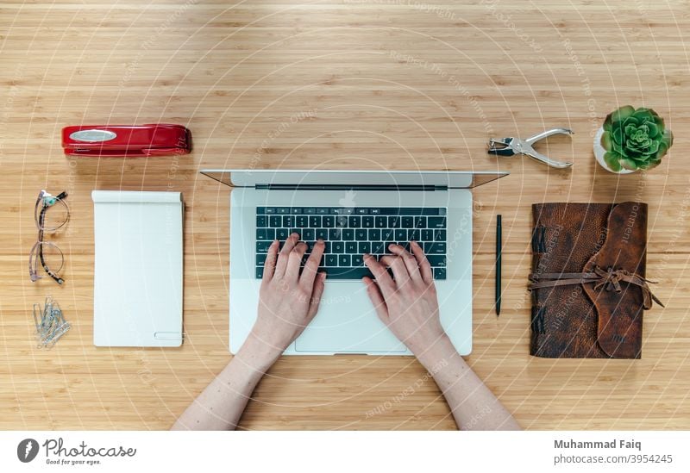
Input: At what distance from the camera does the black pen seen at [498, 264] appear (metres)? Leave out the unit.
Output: 0.787
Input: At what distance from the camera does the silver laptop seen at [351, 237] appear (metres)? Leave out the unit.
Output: 0.767
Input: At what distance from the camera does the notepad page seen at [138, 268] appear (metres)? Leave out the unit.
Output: 0.773
